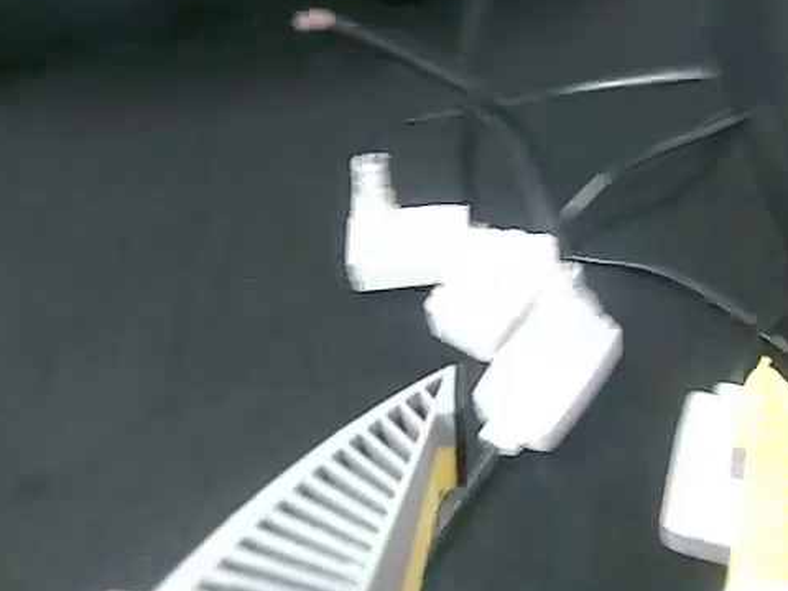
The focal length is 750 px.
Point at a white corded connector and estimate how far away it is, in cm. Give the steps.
Pixel: (555, 362)
Endpoints: (495, 446), (596, 302)
Size in pixels = sqrt((596 - 495)**2 + (446 - 302)**2) = 176 px
Physical size ~ 5.9 cm
Distance from the camera = focal length * physical size / size in pixels = 750 * 5.9 / 176 = 25.1 cm
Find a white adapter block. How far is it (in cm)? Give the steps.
Pixel: (495, 279)
Endpoints: (454, 344), (523, 232)
Size in pixels = sqrt((523 - 454)**2 + (344 - 232)**2) = 132 px
Physical size ~ 5.2 cm
Distance from the camera = focal length * physical size / size in pixels = 750 * 5.2 / 132 = 29.5 cm
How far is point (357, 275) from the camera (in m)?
0.300
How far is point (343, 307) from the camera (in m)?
0.302
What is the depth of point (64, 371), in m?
0.293
